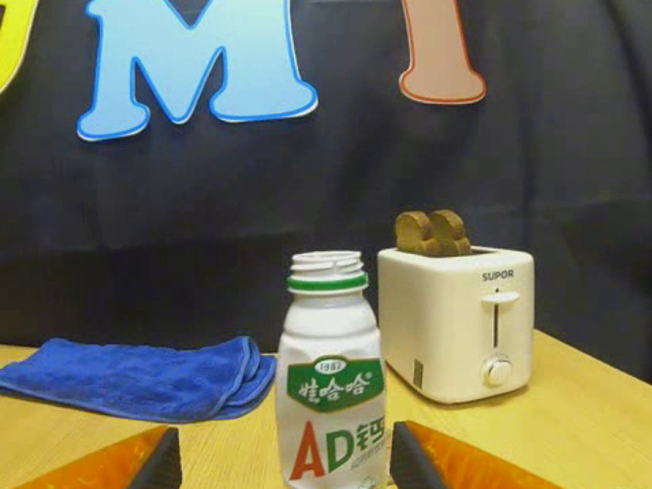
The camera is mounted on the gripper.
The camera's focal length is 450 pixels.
Determine the distance from pixel (261, 271) to pixel (324, 317). Report lengths in cm.
approx. 40.7 cm
Estimate how far from the lens pixel (289, 391) is. Report lengths in cm.
approx. 19.6 cm
What's the depth to pixel (324, 317) (cm)?
approx. 19.2 cm
Judging by depth only, is pixel (603, 124) nearer to the viewer than pixel (205, 384)? Write 1 for yes and 0 for no.
0
Work out how far pixel (499, 217) is from the camera's viewpoint. Report lengths in cm.
approx. 62.9 cm
